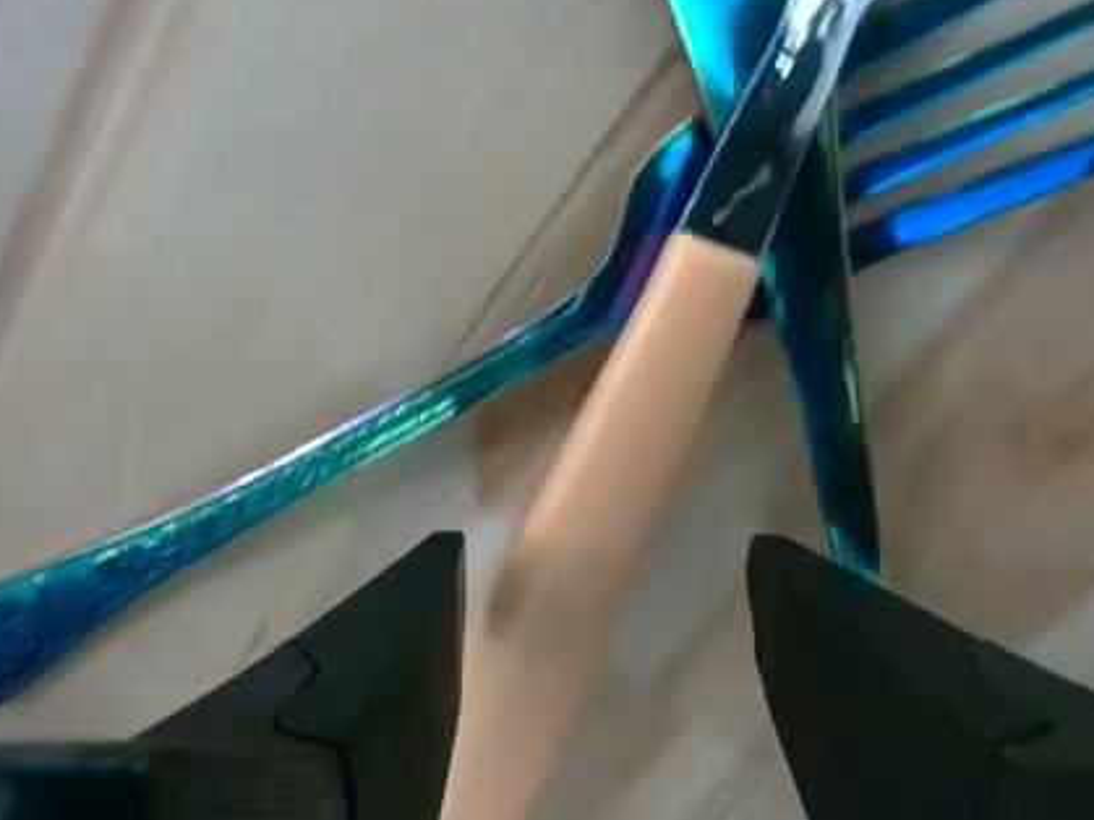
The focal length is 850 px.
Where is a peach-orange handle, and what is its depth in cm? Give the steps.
Location: (580, 544)
Edges: (514, 536), (626, 581)
Span in pixels = sqrt((626 - 514)**2 + (581 - 536)**2) = 121 px
Physical span ~ 1.5 cm
Distance = focal length * physical span / span in pixels = 850 * 1.5 / 121 = 10.5 cm
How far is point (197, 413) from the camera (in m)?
0.12
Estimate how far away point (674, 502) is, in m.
0.11
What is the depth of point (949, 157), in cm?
9.2
